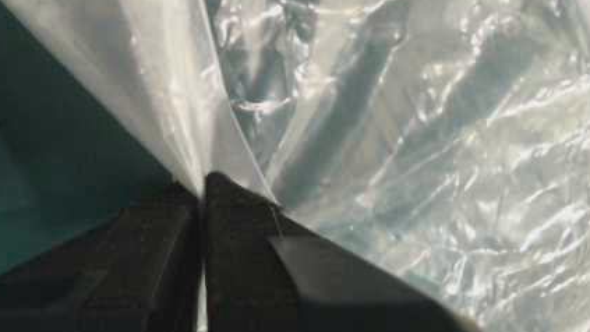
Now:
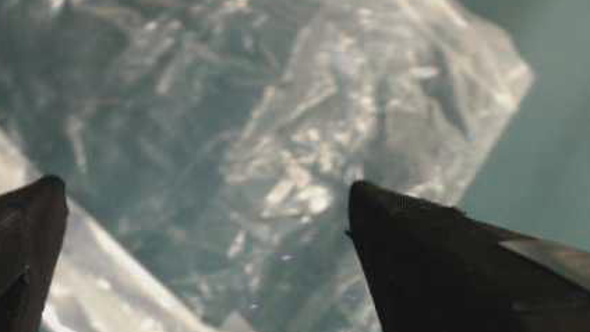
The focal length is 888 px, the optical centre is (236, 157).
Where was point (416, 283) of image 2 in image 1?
on the gripper
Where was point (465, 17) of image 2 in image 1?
out of view
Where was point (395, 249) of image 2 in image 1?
on the gripper
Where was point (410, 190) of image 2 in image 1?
out of view
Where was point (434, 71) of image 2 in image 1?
out of view
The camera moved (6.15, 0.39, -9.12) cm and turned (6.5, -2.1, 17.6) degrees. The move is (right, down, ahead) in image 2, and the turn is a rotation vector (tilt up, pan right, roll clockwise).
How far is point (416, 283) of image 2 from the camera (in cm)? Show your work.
Match in image 1: it moves with the camera, so can't triangulate
Depth by eye: about 11.6 cm
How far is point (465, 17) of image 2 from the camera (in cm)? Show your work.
Match in image 1: out of view, so can't triangulate
Depth by eye: about 35.6 cm
